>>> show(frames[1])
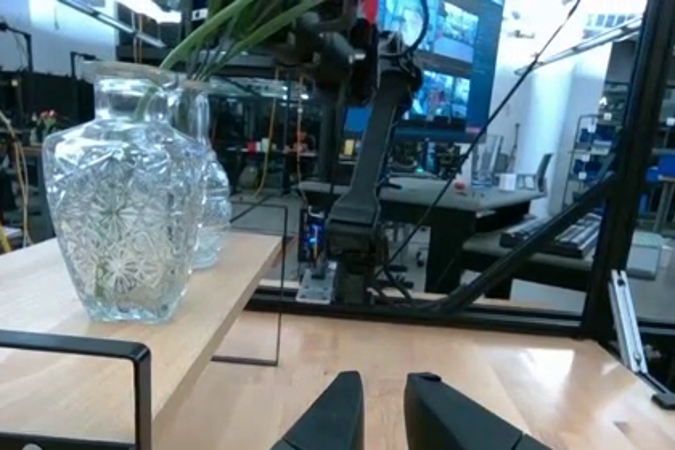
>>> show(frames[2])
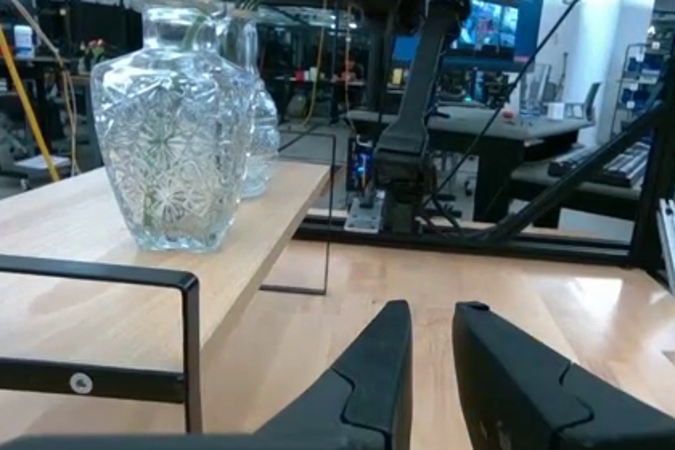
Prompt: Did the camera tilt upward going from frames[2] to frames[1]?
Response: yes

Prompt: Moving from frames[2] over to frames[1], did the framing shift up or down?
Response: up

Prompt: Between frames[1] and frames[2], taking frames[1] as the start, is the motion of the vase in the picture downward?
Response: no

